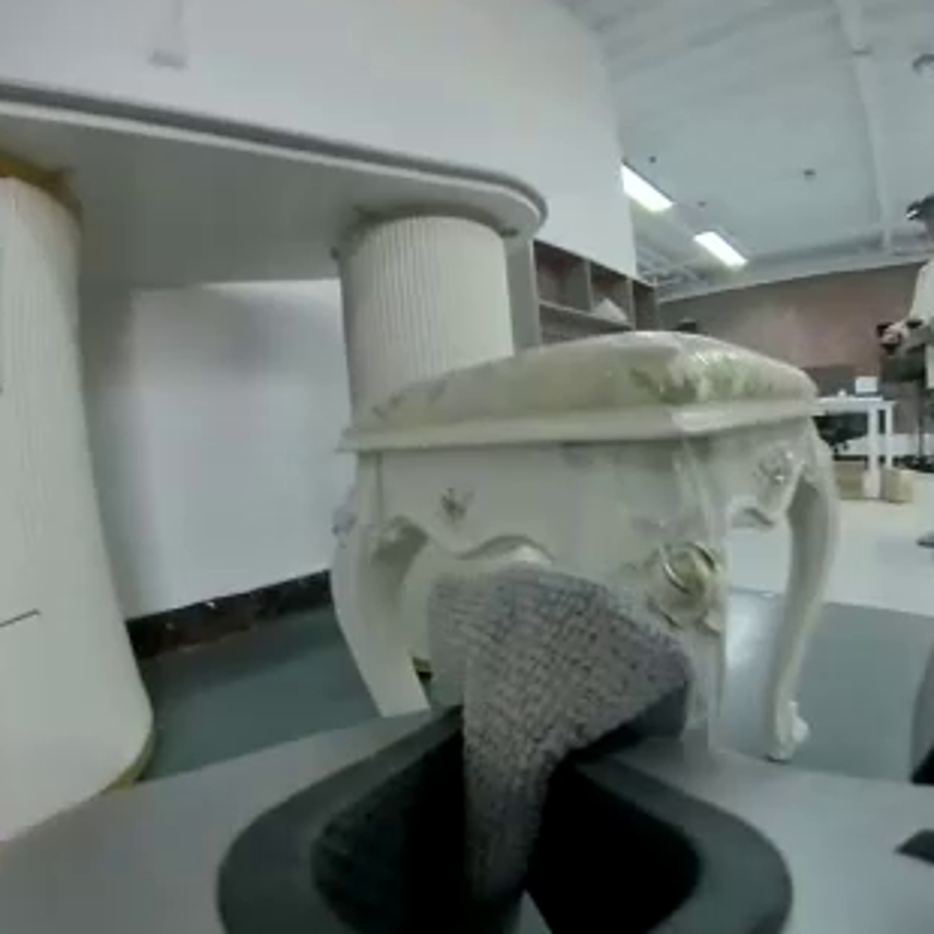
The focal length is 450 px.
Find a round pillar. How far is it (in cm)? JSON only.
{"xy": [435, 305], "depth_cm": 62.5}
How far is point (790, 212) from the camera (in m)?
3.880
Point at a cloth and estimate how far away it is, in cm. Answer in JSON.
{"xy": [552, 655], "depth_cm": 9.0}
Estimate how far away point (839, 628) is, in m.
0.676
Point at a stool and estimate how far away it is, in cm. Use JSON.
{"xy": [582, 474], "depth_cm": 17.6}
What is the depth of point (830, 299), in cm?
436.2
